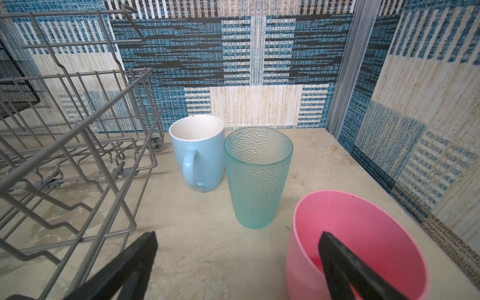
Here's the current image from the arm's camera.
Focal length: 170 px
1. Is the teal cup at (245, 166) right or left of the gripper's fingertips from this viewpoint?
right
2. Is the pink cup at (335, 211) situated within 7in of the tips of the gripper's fingers, straight-line? Write 1 for yes and 0 for no.
1
3. Going by the image alone, is the light-blue mug on the right or the left of the pink cup at (335, 211)?
left
4. On the screen, to get to the light-blue mug, which vertical direction does the pink cup at (335, 211) need to take?
up
5. From where the camera sits, is the teal cup at (245, 166) farther or closer than the light-blue mug?
closer
